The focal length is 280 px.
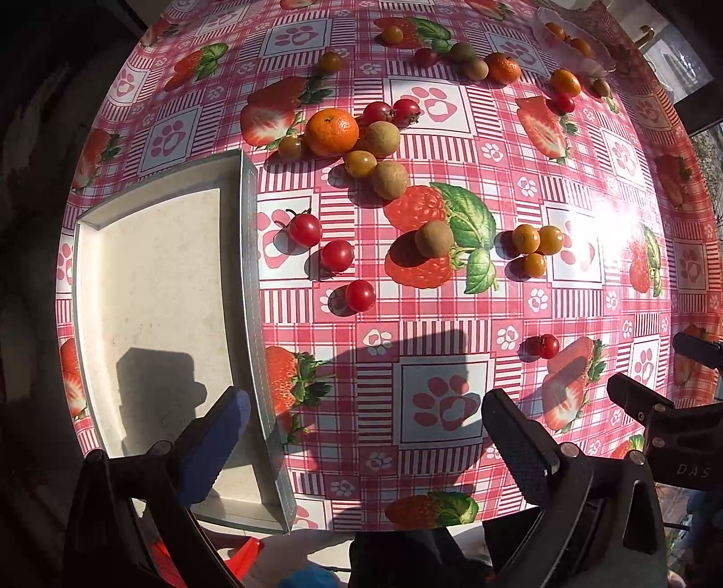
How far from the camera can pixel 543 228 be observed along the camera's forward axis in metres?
0.18

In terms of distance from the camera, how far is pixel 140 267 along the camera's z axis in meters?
0.19

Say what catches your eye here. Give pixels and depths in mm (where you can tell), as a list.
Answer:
- brown round fruit (433, 239): 172 mm
- clear dish (574, 43)
- mandarin (330, 132): 162 mm
- white tray (153, 289): 193 mm

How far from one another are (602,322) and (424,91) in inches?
10.52

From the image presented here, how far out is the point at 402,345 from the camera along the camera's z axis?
0.20 m

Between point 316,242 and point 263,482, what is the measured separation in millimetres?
202

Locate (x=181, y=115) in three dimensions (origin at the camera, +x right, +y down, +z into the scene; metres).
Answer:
(-0.192, -0.204, 0.195)

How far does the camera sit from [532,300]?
192mm

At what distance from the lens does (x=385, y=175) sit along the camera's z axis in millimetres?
170

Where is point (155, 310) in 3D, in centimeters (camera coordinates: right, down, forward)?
(-18.1, 0.2, 19.4)

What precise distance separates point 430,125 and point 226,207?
0.18 metres

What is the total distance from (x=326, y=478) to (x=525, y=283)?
22.3cm

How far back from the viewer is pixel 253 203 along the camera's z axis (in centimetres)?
18.4

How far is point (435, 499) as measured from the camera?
194mm

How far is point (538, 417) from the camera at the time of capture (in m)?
0.19
